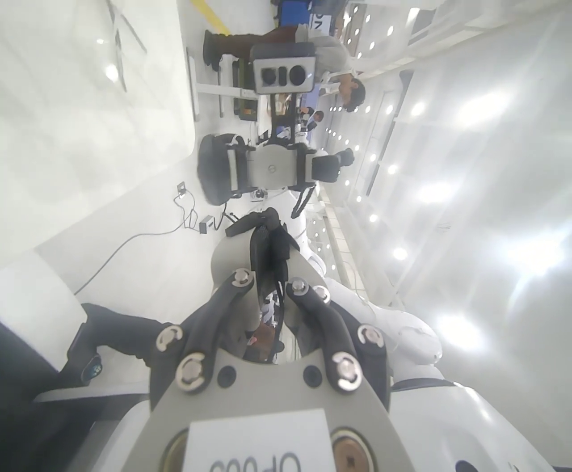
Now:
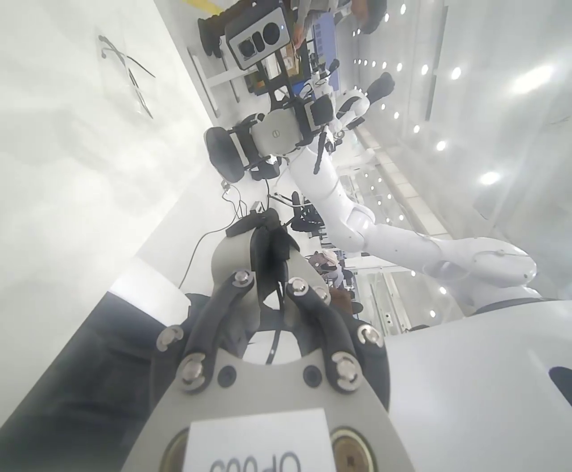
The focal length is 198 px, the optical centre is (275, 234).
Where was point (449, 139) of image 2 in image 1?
[379, 215]
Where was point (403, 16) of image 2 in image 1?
[367, 114]
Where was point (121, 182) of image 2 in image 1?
[47, 149]
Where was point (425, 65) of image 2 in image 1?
[374, 154]
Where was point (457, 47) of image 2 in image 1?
[396, 152]
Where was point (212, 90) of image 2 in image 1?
[199, 95]
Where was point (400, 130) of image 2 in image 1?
[347, 195]
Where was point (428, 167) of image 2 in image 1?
[361, 232]
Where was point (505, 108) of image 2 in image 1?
[417, 206]
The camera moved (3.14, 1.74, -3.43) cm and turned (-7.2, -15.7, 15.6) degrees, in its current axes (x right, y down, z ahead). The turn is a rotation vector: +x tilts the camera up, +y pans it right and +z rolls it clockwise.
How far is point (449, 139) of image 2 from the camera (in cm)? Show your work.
Match in image 1: (379, 215)
Lens distortion: small
Corrected for the turn = (379, 215) rotated by (7.2, 15.7, -15.6) degrees = (451, 139)
Parallax in x = 451 - 449 = 2 px, too small to triangulate
Estimated depth ~ 444.0 cm
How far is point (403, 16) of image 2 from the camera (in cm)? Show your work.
Match in image 1: (367, 114)
Lens distortion: small
Corrected for the turn = (367, 114) rotated by (7.2, 15.7, -15.6) degrees = (406, 15)
Parallax in x = 406 - 403 = 3 px, too small to triangulate
Estimated depth ~ 471.0 cm
